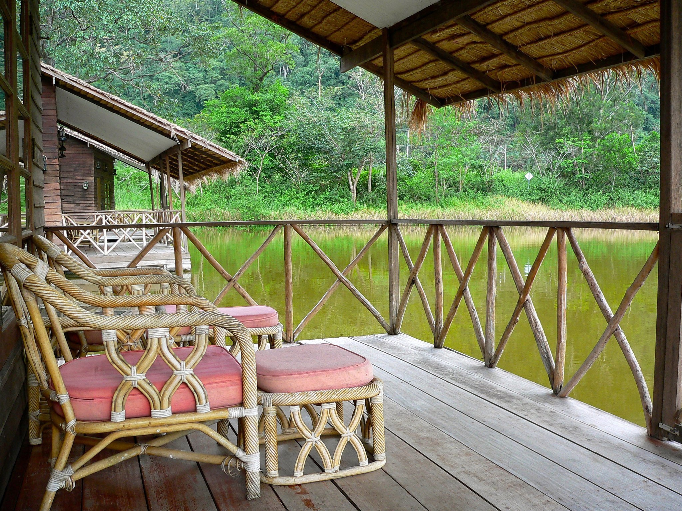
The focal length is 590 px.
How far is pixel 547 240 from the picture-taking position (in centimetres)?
293

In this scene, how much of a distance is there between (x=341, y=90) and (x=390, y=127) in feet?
76.8

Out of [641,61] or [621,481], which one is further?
[641,61]

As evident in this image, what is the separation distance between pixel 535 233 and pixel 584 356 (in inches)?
537

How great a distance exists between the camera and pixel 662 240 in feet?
7.20

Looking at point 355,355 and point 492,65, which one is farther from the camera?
point 492,65

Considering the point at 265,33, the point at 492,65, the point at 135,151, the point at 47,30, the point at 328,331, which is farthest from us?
the point at 265,33

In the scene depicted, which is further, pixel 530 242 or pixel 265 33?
pixel 265 33

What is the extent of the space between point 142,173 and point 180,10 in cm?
863

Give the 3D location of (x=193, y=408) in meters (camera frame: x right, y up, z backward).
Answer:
(-0.42, -0.44, -1.68)

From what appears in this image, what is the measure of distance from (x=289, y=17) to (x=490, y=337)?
273 cm

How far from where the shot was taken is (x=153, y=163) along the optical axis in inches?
568

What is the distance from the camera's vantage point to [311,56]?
29281 mm

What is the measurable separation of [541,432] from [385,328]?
201cm

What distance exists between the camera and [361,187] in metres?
24.0

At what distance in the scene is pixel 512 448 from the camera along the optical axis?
7.04ft

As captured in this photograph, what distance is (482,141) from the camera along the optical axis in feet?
80.5

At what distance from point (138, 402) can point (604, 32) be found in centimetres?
282

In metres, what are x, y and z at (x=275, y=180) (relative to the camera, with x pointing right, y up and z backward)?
(-2.62, 3.00, -23.47)

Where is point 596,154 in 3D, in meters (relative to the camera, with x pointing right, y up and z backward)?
(10.25, 4.05, -23.53)

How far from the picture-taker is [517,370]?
5.87m

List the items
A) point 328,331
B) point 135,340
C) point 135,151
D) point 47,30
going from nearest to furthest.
point 135,340, point 328,331, point 135,151, point 47,30

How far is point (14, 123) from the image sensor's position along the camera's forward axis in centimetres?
240
